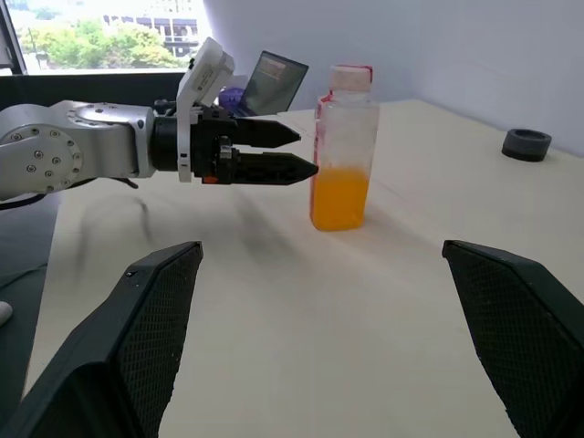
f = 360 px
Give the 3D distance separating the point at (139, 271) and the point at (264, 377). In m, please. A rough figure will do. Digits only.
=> 0.18
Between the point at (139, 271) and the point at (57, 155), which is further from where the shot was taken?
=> point at (57, 155)
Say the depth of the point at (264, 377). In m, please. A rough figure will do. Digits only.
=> 0.23
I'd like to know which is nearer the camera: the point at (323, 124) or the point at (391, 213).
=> point at (323, 124)
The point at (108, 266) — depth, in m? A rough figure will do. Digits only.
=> 0.32
